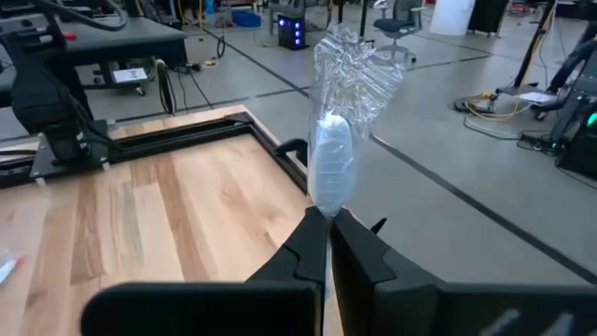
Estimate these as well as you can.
distance camera the plastic-wrapped toothbrush at pixel x=333, y=160
Give it in m. Leave out the unit.
0.10

Quick one: depth of point x=416, y=124 in m? Leave out the unit.
2.77

Depth check: is point x=280, y=177 in front of point x=214, y=285 from the camera's point of view? Return a boolean.
false

How much distance separates the camera from point x=189, y=105 in m? Leave out the unit.
3.05

Relative to point x=158, y=37, how far back does point x=122, y=72 sit in m? Leave out the unit.
2.25

Is point x=490, y=193 less than 3 meters out from the lens? Return a boolean.
true

Tell me the distance between the plastic-wrapped toothbrush at pixel x=333, y=160 and point x=280, y=177. Give it in m. Leave out the unit.
0.49

